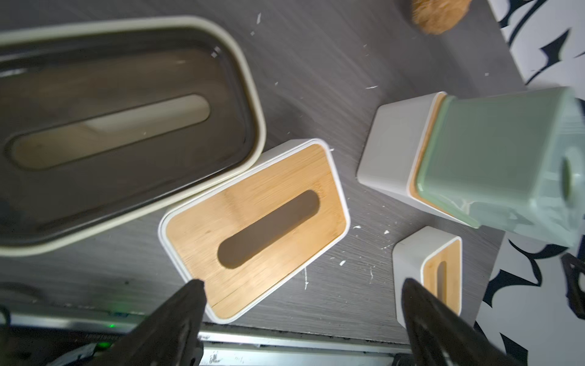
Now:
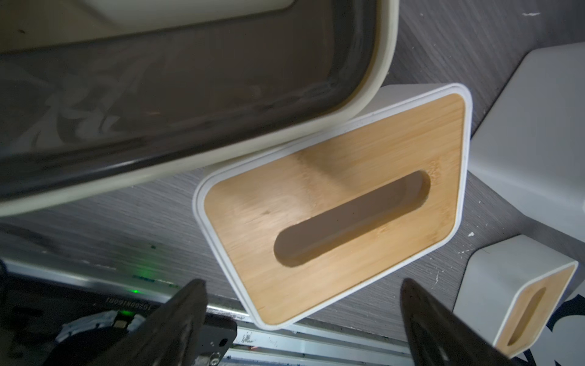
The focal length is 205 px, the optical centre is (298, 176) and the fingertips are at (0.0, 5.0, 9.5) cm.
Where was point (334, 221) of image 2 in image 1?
[258, 231]
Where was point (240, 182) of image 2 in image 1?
[188, 214]
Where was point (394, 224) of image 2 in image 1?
[301, 227]
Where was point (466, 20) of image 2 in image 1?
[331, 96]
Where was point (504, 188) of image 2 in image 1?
[389, 193]
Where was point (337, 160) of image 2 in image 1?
[250, 192]
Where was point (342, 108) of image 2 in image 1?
[243, 163]
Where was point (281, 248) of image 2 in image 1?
[222, 256]
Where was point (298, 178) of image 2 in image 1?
[226, 206]
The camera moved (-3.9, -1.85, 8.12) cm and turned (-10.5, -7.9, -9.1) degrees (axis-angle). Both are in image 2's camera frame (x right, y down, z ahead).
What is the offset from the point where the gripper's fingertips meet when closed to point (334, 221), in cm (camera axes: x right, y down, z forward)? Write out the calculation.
Same point in image 1: (258, 231)
Lens distortion: small
With the camera's turn undone = (258, 231) rotated by (10.5, 7.9, 9.1) degrees = (283, 187)
Shift in x = 283 - 334 = -51 px
Pixels from centre = 283 - 298 = -15 px
Depth = (focal length * move right - pixels from centre * move ahead) / shift = (205 * (-3.9) - (-15) * 8.12) / (-51) = (-799.5 - (-121.8)) / (-51) = -677.7 / (-51) = 13.3 cm
Right of the camera ≈ 2.4 cm
Down from the camera ≈ 2.7 cm
From the fingertips = (right, down, depth) - fingertips = (2.4, 2.7, 13.3) - (0.0, 5.0, 9.5) = (2.4, -2.3, 3.8) cm
If I closed now, would that point be between the fingertips? no
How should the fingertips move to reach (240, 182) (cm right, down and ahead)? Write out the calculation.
Same point in image 1: (188, 214)
Lens distortion: small, but non-square pixels can throw off triangulation
Depth by eye ≈ 10.2 cm
Right of the camera = (x - centre x) * depth / focal length = (240 - 298) * 10.2 / 205 = -2.9 cm
Down from the camera = (y - centre y) * depth / focal length = (182 - 176) * 10.2 / 205 = 0.3 cm
From the fingertips = (right, down, depth) - fingertips = (-2.9, 0.3, 10.2) - (0.0, 5.0, 9.5) = (-2.9, -4.7, 0.7) cm
If I closed now, would that point be between the fingertips? no
